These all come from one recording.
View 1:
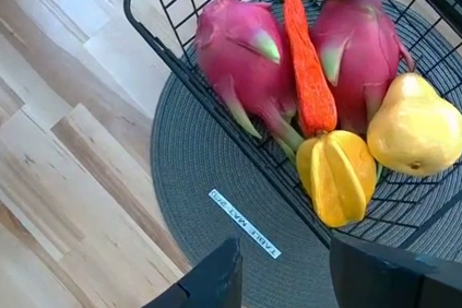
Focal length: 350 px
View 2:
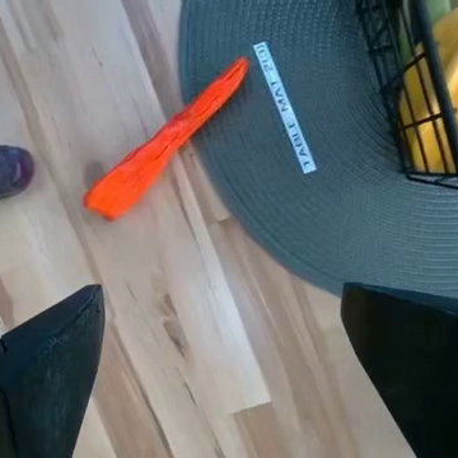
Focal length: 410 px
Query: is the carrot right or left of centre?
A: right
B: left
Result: B
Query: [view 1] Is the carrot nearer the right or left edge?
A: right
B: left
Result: A
